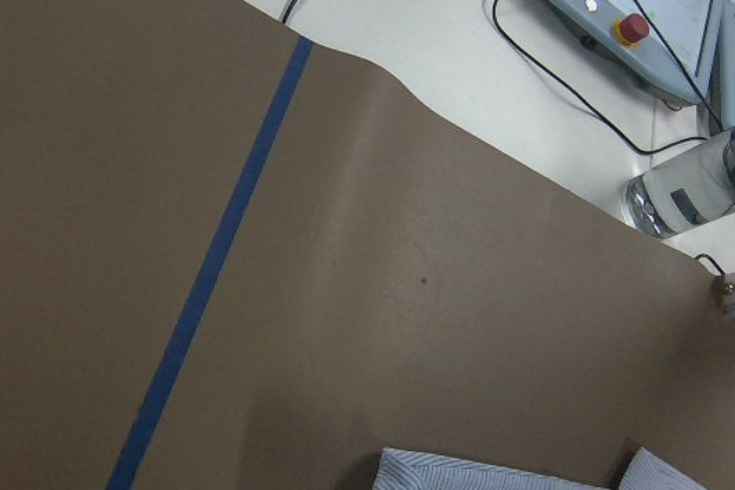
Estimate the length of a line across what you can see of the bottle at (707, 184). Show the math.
Actual span ~ 6.4 cm
Endpoints: (690, 150), (722, 215)
Apparent span = sqrt((722 - 690)**2 + (215 - 150)**2) = 72 px
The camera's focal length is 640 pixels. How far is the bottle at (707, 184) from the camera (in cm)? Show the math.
Distance from the camera = focal length * actual span / apparent span = 640 * 6.4 / 72 = 56.9 cm
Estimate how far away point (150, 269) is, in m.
0.314
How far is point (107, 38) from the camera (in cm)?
34.4
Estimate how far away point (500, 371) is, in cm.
38.3
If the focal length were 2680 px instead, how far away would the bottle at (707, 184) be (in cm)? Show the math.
Distance from the camera = focal length * actual span / apparent span = 2680 * 6.4 / 72 = 238.2 cm
